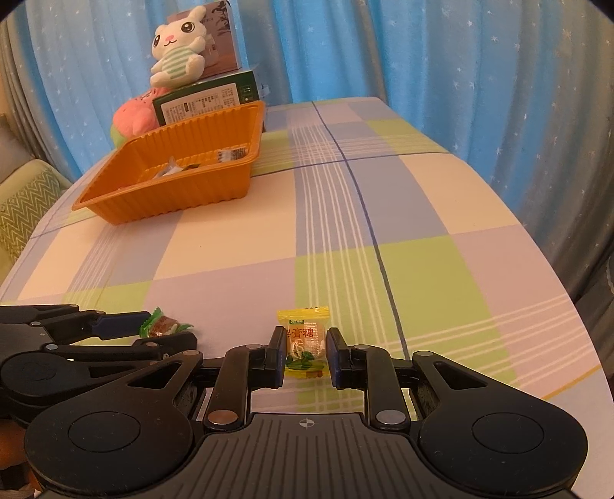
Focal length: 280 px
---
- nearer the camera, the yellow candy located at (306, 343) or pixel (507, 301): The yellow candy located at (306, 343).
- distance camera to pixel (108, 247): 32 cm.
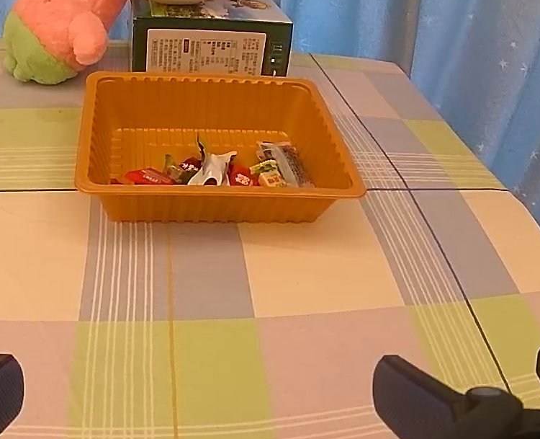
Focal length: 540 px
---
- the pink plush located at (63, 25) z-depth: 65 cm.
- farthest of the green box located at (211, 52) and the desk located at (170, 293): The green box.
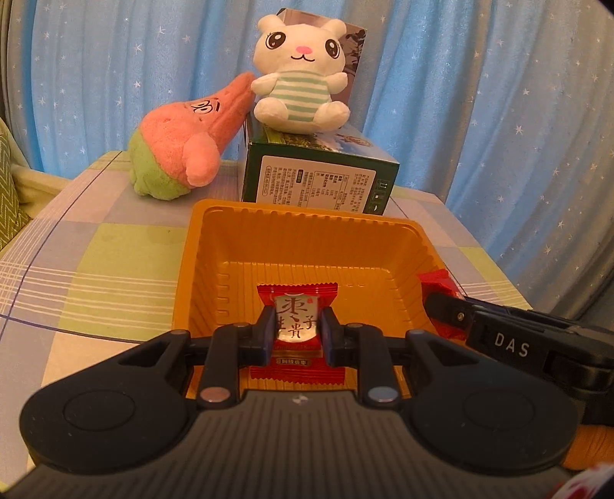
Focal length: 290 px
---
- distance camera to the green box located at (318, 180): 36 cm.
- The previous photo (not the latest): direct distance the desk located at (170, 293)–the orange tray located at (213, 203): 10 cm.
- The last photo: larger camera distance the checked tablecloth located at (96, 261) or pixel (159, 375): The checked tablecloth located at (96, 261).
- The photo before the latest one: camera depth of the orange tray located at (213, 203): 51 cm.
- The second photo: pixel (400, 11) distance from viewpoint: 92 cm.
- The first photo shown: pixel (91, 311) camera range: 16 cm.
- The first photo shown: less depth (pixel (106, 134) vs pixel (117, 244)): Pixel (117, 244).
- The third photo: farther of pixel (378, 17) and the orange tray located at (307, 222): Pixel (378, 17).
